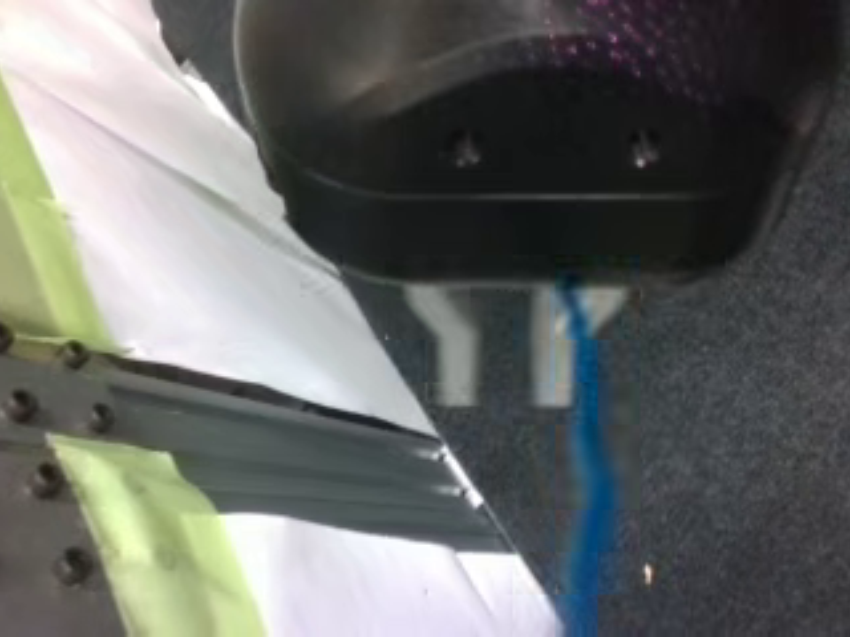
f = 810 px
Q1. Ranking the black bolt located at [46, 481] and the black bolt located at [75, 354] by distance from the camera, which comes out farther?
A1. black bolt located at [75, 354]

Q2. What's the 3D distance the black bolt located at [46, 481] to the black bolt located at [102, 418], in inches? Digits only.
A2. 1.7

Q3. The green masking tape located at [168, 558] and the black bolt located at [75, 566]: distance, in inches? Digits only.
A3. 1.3

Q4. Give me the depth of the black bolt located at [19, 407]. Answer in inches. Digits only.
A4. 10.0

